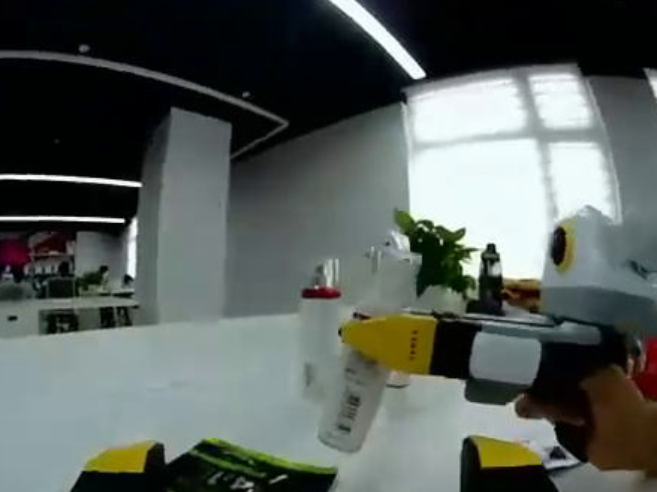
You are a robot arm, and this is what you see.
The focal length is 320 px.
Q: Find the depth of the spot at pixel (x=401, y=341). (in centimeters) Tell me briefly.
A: It's roughly 14 centimetres from the lens.
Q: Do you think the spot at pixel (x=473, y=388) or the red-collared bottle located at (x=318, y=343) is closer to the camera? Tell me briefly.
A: Going with the spot at pixel (x=473, y=388).
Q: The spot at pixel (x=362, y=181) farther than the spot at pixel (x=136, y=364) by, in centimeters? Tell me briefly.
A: That's about 243 centimetres.
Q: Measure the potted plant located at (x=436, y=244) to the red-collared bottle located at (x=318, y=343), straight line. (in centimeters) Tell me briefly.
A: Roughly 73 centimetres in a straight line.
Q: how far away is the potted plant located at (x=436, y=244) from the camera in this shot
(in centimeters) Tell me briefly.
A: It's roughly 98 centimetres from the lens.
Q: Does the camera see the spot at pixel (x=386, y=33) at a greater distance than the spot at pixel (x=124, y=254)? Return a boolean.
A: false
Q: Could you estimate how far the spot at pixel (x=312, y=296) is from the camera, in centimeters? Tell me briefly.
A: Somewhere near 35 centimetres.
